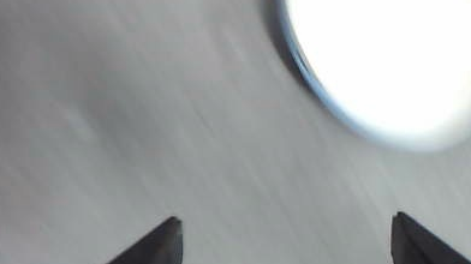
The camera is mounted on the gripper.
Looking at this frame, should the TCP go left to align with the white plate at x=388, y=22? No
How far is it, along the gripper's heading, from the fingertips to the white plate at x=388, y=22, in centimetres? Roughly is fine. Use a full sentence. Measured along the approach axis, the fingertips are short of the white plate at x=388, y=22 by 36 centimetres.
